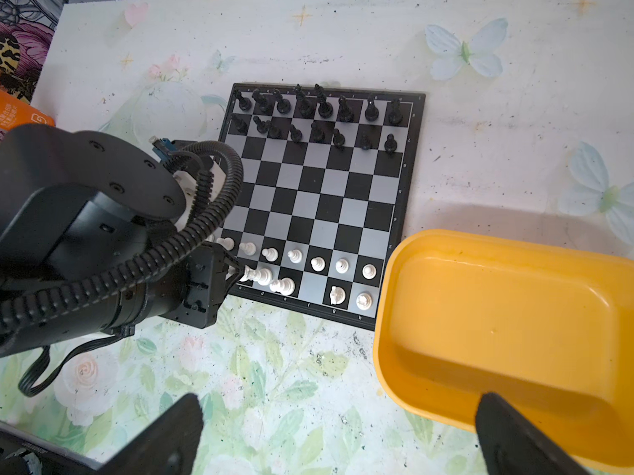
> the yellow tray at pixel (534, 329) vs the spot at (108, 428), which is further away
the spot at (108, 428)
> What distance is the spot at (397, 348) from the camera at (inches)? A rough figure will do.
12 in
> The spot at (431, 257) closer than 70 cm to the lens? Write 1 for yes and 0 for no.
1
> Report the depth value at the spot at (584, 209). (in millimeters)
295 mm
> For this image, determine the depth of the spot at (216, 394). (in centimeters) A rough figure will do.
37 cm
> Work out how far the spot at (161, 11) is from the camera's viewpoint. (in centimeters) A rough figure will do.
55 cm
